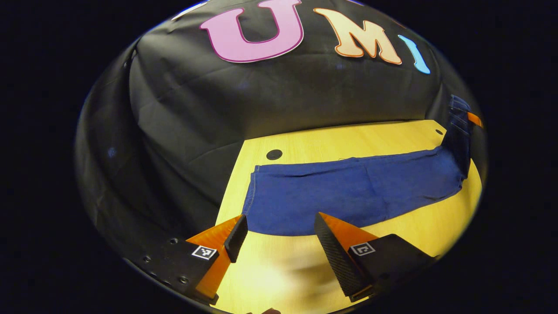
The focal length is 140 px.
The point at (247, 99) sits 418 mm from the camera.
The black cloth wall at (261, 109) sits 451 mm from the camera.
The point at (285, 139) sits 528 mm from the camera.
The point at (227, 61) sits 308 mm from the camera.
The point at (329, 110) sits 450 mm from the camera.
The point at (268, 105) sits 440 mm from the camera.
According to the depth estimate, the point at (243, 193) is 363 mm from the camera.
